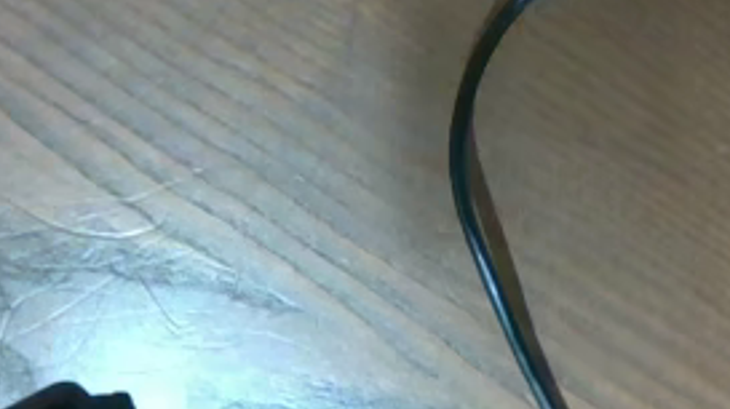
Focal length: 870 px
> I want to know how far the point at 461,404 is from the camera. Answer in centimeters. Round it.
Close to 25 cm.
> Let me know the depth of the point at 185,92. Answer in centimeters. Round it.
About 24 cm.
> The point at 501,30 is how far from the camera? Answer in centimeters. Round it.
24 cm from the camera.
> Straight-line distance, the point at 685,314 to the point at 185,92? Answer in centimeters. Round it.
Close to 15 cm.
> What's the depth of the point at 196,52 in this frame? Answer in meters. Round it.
That's 0.24 m.
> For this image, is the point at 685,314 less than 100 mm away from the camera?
no
